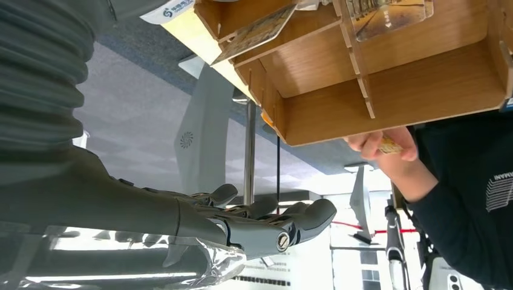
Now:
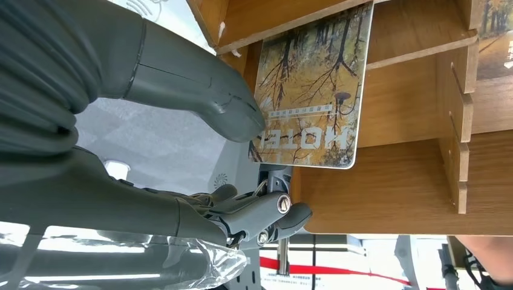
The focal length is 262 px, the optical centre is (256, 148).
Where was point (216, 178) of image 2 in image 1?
[182, 137]
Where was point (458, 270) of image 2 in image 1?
[397, 210]
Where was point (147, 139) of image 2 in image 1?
[105, 102]
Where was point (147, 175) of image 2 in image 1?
[108, 141]
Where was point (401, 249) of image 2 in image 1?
[355, 200]
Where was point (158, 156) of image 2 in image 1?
[119, 120]
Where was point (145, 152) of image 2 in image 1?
[104, 117]
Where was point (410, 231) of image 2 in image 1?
[323, 127]
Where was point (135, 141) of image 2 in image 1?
[93, 104]
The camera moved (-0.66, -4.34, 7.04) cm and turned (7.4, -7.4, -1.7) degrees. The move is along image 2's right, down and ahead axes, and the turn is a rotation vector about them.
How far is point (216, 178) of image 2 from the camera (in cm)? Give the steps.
Match in image 1: (182, 137)
Lens distortion: small
Corrected for the turn = (182, 137) rotated by (-7.4, 7.4, 1.7) degrees = (217, 169)
Parallax in y = 169 − 178 = -9 px, too small to triangulate
Estimated depth ≈ 136.7 cm
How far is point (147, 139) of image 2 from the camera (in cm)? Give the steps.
Match in image 1: (105, 102)
Lens distortion: small
Corrected for the turn = (105, 102) rotated by (-7.4, 7.4, 1.7) degrees = (150, 134)
Parallax in y = 134 − 139 = -5 px, too small to triangulate
Estimated depth ≈ 220.1 cm
